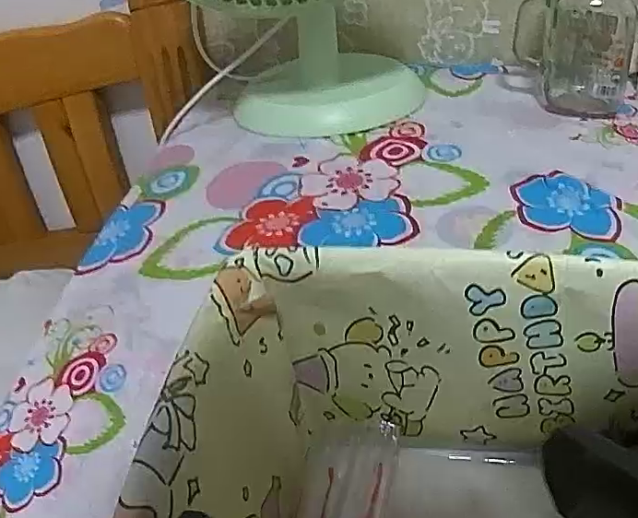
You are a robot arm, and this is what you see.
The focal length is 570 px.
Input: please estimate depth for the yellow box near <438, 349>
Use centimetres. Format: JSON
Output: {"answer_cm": 16.8}
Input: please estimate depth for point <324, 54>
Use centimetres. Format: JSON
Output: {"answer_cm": 48.0}
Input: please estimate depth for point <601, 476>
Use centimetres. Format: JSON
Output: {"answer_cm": 7.8}
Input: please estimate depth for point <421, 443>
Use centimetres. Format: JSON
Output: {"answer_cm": 18.8}
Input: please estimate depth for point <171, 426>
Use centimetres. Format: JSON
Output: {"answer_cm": 12.3}
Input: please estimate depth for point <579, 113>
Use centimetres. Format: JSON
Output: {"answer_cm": 45.3}
